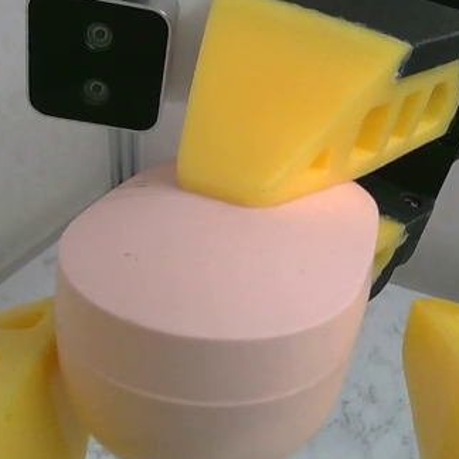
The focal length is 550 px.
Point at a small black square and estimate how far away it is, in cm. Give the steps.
Location: (98, 53)
Endpoints: (28, 51), (163, 71)
Span in the image = sqrt((163 - 28)^2 + (71 - 51)^2) = 136 px
True span ≈ 4.0 cm
Depth = focal length * true span / span in the image = 550 * 4.0 / 136 = 16.2 cm
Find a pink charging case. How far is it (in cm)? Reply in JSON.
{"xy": [208, 315], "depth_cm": 6.1}
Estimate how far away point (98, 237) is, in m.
0.072
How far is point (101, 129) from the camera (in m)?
0.820
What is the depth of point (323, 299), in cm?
6.6
